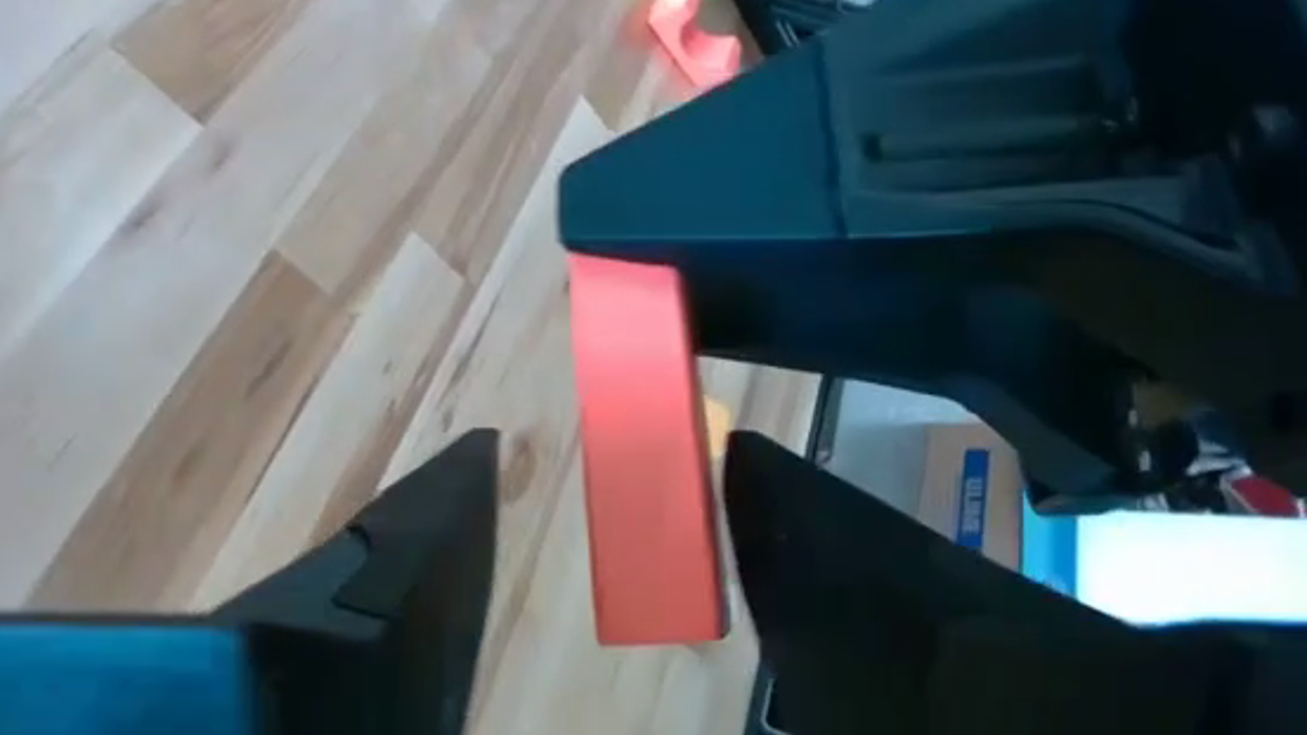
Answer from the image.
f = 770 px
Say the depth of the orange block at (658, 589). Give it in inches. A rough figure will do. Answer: 4 inches
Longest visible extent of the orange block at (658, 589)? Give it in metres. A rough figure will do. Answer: 0.05 metres
